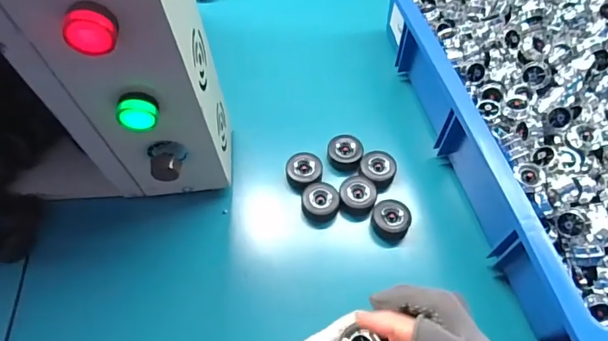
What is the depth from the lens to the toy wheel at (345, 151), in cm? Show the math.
Opposite edges: (345, 134), (345, 172)
Actual size across the line of sight: about 4.1 cm
Size in pixels = 172 - 134 = 38 px
Focal length: about 440 px
Depth = focal length * actual size / size in pixels = 440 * 4.1 / 38 = 47.5 cm
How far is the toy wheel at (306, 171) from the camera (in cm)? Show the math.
Opposite edges: (302, 152), (302, 190)
Actual size across the line of sight: about 4.0 cm
Size in pixels = 190 - 152 = 38 px
Depth = focal length * actual size / size in pixels = 440 * 4.0 / 38 = 46.3 cm
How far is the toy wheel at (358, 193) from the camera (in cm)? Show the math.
Opposite edges: (358, 175), (358, 215)
Actual size across the line of sight: about 4.1 cm
Size in pixels = 215 - 175 = 40 px
Depth = focal length * actual size / size in pixels = 440 * 4.1 / 40 = 45.1 cm
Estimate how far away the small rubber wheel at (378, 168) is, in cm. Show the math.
Opposite edges: (364, 154), (392, 180)
Actual size across the line of sight: about 4.1 cm
Size in pixels = sqrt((392 - 364)^2 + (180 - 154)^2) = 38 px
Depth = focal length * actual size / size in pixels = 440 * 4.1 / 38 = 47.5 cm
